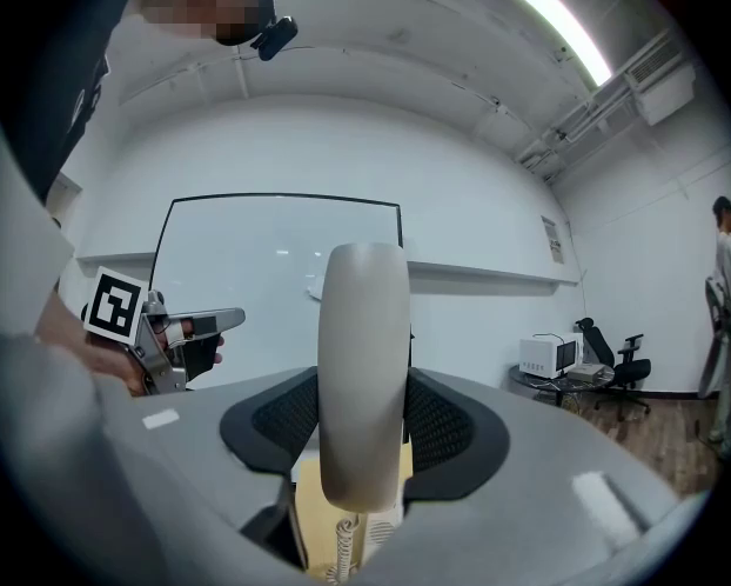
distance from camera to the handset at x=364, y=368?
8.3 cm

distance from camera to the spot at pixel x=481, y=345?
115.0 cm

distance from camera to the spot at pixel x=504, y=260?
115.3 cm

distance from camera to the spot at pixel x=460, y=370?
108.5 cm

